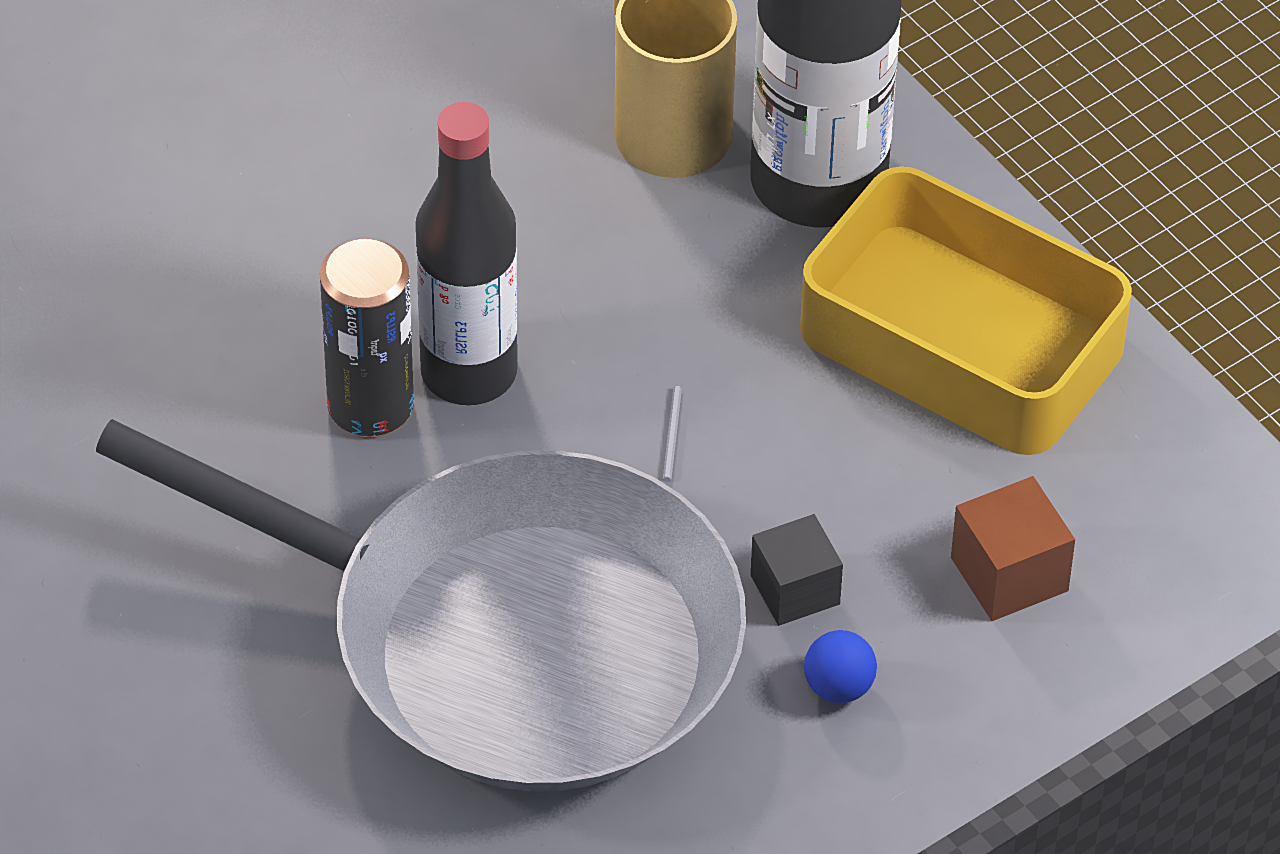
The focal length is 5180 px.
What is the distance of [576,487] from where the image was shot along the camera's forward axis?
122.52 inches

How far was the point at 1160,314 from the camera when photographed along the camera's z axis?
4219mm

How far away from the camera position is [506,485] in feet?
10.21

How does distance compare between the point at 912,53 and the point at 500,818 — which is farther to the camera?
the point at 912,53

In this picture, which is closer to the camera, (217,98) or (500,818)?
(500,818)

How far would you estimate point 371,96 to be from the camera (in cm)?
333.8

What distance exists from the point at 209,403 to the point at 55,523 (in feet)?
0.42

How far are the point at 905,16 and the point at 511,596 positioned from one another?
143.2 cm

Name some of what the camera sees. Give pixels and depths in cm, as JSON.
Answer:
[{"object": "bottle", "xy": [466, 268], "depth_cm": 308.0}, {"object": "block", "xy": [1012, 548], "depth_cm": 305.8}]

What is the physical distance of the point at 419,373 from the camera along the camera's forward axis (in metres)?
3.20

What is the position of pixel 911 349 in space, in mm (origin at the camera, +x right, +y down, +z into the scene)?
(165, -47, 3154)

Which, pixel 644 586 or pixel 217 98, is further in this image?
pixel 217 98

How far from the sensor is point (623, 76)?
325.1 cm

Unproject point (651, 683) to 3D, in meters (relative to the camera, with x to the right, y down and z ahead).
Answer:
(0.007, 0.151, 3.054)

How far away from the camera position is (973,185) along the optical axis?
3298mm

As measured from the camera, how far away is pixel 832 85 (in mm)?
3168

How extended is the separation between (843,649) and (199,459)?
42.4 cm

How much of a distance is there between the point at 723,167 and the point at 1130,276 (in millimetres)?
1002
